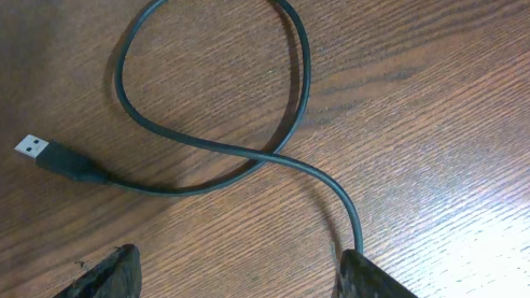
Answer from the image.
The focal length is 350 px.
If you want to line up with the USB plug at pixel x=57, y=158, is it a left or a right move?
Left

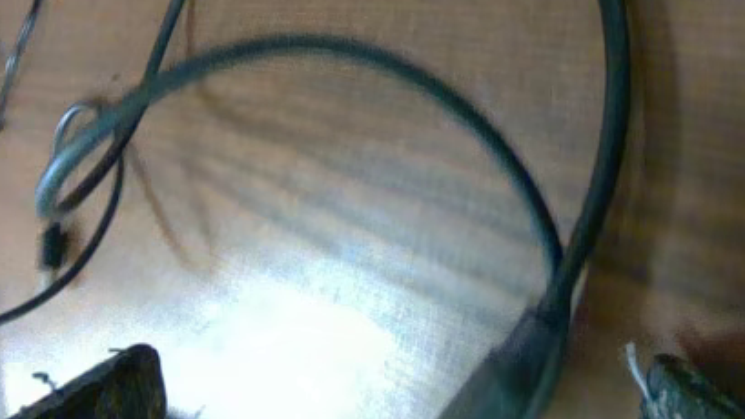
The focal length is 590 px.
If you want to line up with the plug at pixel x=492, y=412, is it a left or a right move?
Right

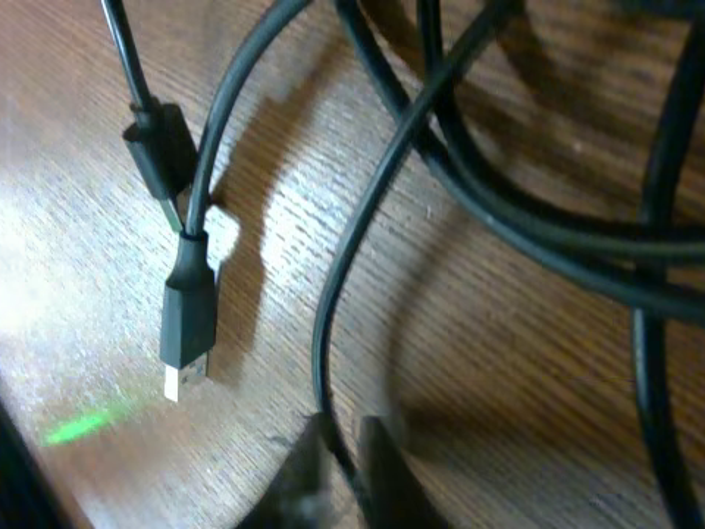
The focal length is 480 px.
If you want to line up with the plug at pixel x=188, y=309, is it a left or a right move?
Left

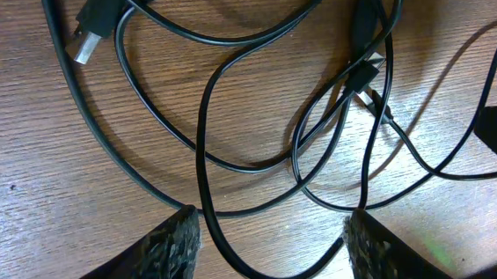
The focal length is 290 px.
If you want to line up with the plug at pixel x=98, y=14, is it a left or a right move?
Left

